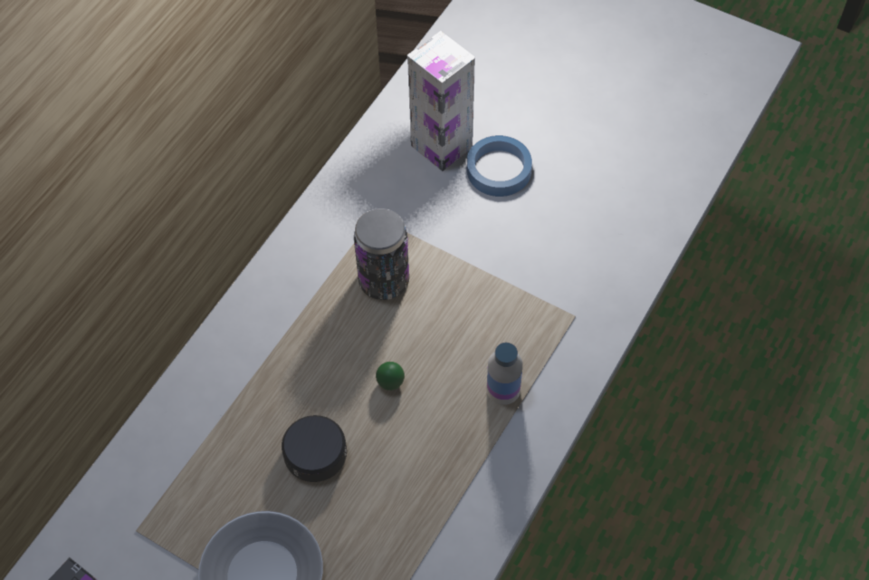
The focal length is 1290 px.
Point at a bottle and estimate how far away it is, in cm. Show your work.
Location: (504, 374)
Endpoints: (487, 372), (521, 375)
Apparent span = sqrt((521 - 487)^2 + (375 - 372)^2) = 34 px
Physical span ≈ 4.5 cm
Distance from the camera = focal length * physical span / apparent span = 1290 * 4.5 / 34 = 170.7 cm
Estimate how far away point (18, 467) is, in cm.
216.9
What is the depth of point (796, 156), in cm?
306.7
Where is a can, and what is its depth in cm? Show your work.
Location: (314, 449)
Endpoints: (314, 415), (314, 481)
Apparent span = 481 - 415 = 66 px
Physical span ≈ 8.9 cm
Distance from the camera = focal length * physical span / apparent span = 1290 * 8.9 / 66 = 174.0 cm
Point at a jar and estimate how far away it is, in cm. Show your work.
Location: (381, 254)
Endpoints: (355, 255), (408, 252)
Apparent span = sqrt((408 - 355)^2 + (255 - 252)^2) = 53 px
Physical span ≈ 7.2 cm
Distance from the camera = focal length * physical span / apparent span = 1290 * 7.2 / 53 = 175.2 cm
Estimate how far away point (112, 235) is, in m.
2.114
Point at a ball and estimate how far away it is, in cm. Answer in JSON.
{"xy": [390, 375], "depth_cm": 174.7}
